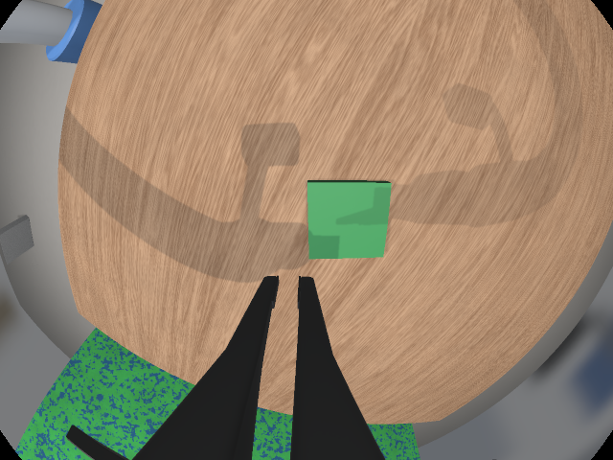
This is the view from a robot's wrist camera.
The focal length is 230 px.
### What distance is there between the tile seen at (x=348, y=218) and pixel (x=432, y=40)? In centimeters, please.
17.0 cm

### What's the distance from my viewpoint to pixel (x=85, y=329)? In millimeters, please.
1399 mm

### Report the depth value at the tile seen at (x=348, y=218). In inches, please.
6.8 in

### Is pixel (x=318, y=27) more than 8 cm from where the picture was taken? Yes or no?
Yes

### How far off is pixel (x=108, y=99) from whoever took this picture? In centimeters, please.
13.7 cm

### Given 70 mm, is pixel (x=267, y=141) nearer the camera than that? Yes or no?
No

